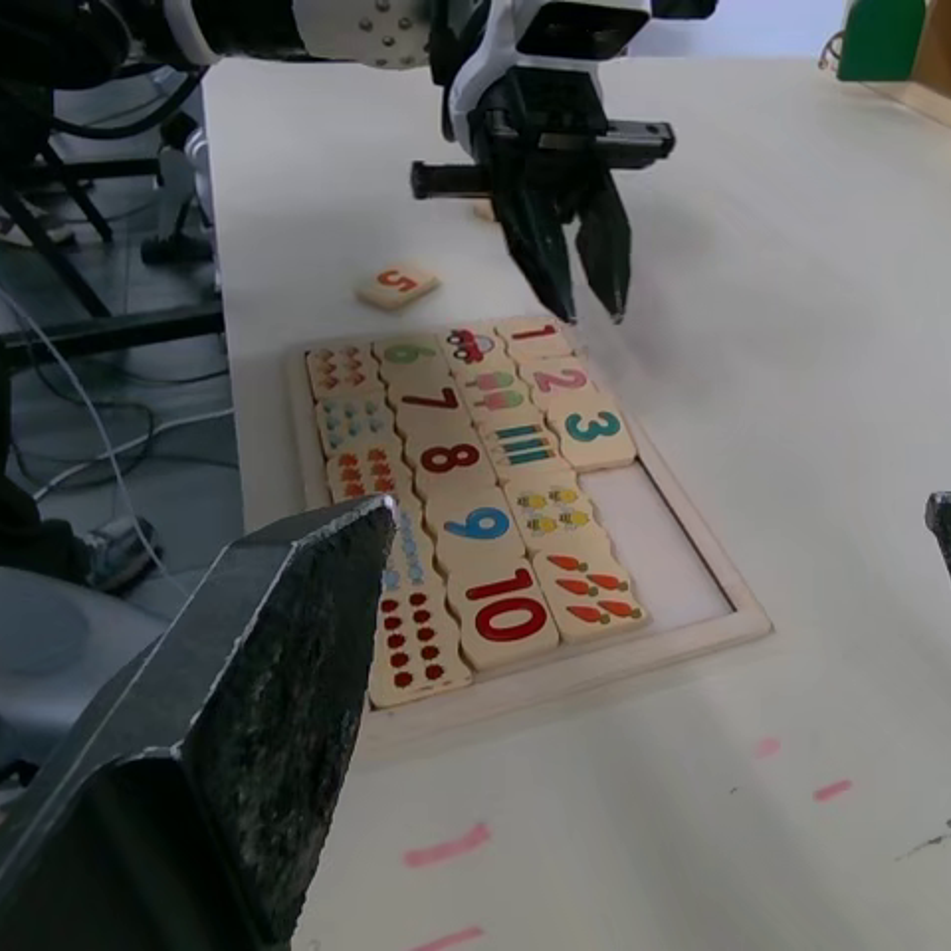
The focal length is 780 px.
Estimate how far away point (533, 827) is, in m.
0.191
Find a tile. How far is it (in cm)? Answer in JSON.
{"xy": [498, 605], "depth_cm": 23.6}
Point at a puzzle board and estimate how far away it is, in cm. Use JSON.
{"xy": [555, 569], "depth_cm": 24.9}
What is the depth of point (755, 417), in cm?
32.6
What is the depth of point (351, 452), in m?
0.286
